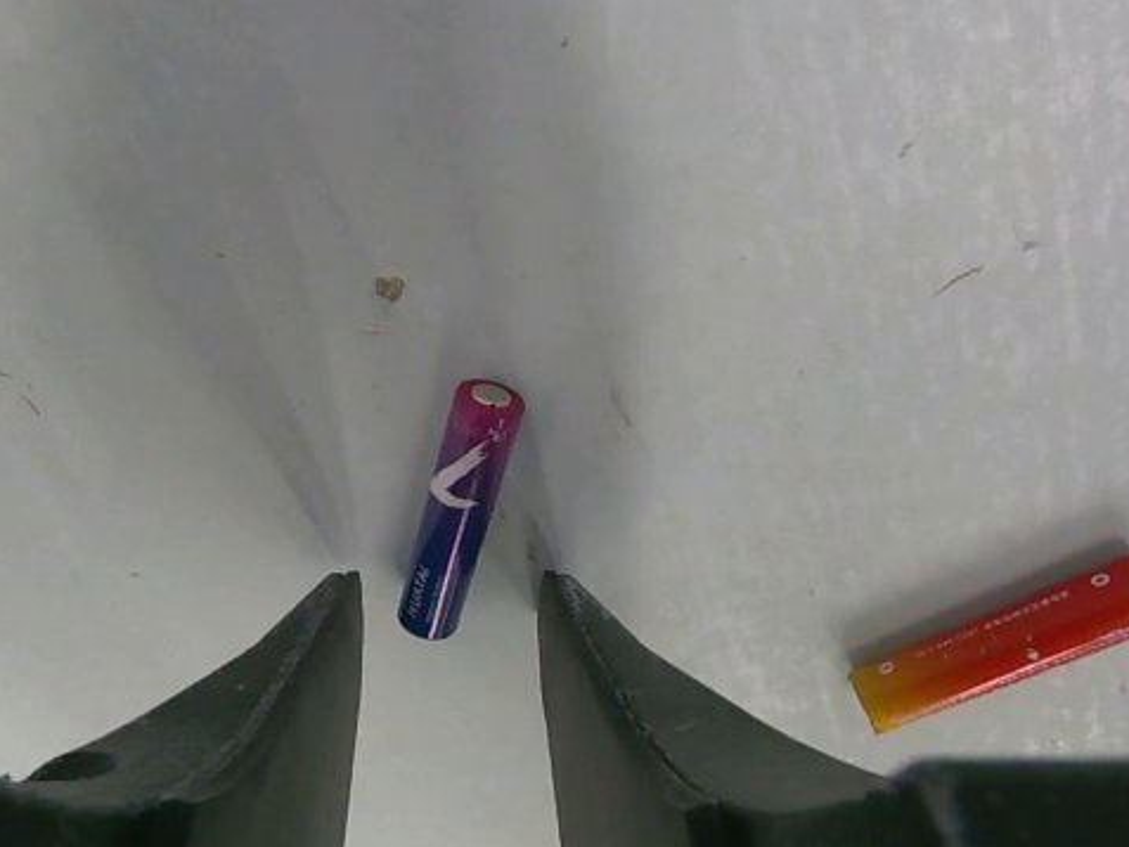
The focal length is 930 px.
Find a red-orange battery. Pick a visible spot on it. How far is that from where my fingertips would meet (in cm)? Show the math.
Where the fingertips would meet: at (450, 598), depth ≈ 14.9 cm
Red-orange battery: at (1016, 637), depth ≈ 13.1 cm
Forward = object depth − fingertip depth = 13.1 − 14.9 = -1.8 cm
Right of the fingertips ≈ 8.1 cm
Down from the fingertips ≈ 0.4 cm
Total distance = √(forward² + right² + down²) = √((-1.8)² + 8.1² + 0.4²) = 8.3 cm
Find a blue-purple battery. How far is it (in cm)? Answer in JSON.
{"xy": [462, 505], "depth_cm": 13.6}
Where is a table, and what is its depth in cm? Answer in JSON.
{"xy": [48, 204], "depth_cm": 13.4}
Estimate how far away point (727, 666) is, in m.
0.152
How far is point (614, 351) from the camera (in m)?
0.129
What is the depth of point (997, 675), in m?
0.133
